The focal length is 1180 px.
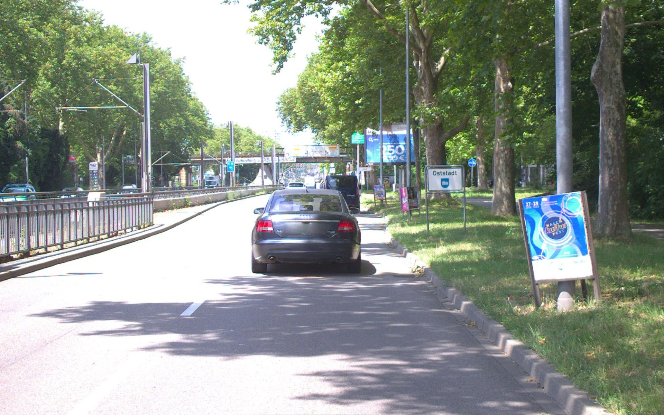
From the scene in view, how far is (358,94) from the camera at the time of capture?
7150 cm

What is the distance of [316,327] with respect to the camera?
39.5 feet

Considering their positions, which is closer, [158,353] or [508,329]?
[158,353]

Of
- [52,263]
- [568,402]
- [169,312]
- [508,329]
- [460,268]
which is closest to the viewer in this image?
[568,402]

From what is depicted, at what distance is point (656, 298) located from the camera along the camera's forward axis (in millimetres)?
12099

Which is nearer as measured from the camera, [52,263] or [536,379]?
[536,379]

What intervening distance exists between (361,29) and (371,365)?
60.7m

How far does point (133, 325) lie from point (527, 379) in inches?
182

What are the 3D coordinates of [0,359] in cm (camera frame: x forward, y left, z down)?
(983, 273, 129)

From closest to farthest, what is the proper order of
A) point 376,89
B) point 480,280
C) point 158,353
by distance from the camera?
point 158,353, point 480,280, point 376,89

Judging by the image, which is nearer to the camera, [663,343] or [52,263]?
[663,343]

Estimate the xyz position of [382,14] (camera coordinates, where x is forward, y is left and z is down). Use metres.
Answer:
(60.52, -2.69, -9.56)

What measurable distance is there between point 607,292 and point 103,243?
49.8 feet

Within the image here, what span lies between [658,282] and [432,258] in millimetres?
8010

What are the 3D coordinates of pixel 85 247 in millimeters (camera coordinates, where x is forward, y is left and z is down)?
(23602, 4865, 865)

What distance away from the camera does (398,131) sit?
261 ft

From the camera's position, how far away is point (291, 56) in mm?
52560

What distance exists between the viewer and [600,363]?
28.4 ft

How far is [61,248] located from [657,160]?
34.3m

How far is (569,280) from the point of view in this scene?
12.1 metres

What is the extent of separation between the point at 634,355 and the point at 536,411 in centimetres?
136

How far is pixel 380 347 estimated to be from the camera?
421 inches

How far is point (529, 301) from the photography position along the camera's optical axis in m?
13.1
